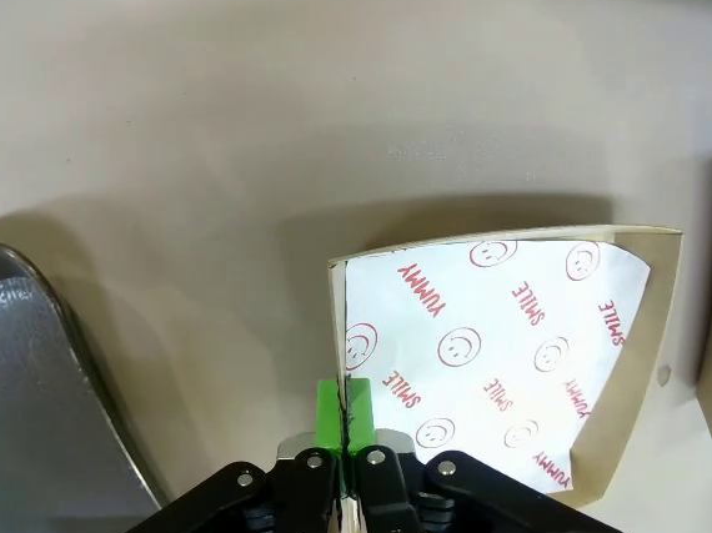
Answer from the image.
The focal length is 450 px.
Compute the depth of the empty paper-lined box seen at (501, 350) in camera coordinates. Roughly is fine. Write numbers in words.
Sixteen centimetres

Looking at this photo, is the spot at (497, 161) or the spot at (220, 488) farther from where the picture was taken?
The spot at (497, 161)

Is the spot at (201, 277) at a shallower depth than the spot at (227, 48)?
No

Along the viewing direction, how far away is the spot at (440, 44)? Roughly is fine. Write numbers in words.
Fourteen centimetres

